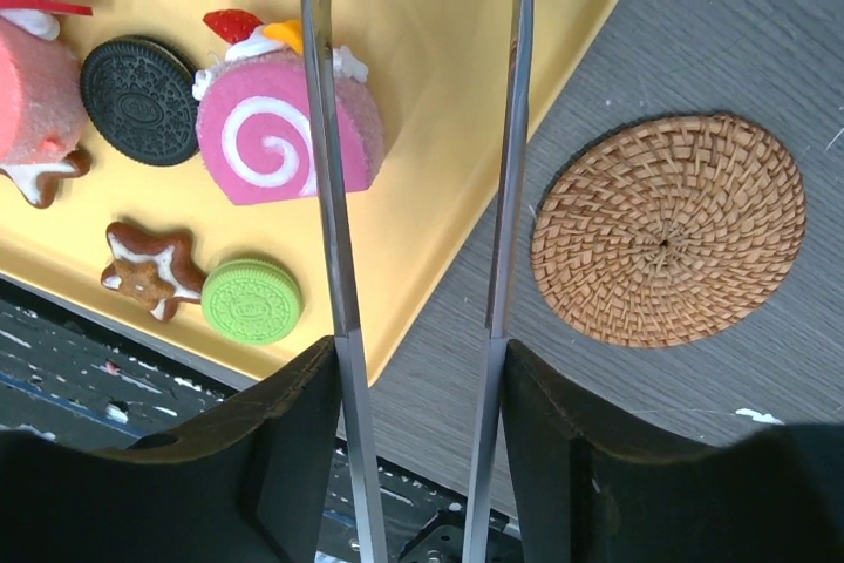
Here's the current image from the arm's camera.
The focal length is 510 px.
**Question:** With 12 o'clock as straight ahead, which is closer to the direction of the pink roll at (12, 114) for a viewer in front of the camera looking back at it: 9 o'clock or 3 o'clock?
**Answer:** 3 o'clock

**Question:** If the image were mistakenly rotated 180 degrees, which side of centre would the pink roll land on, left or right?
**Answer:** Right

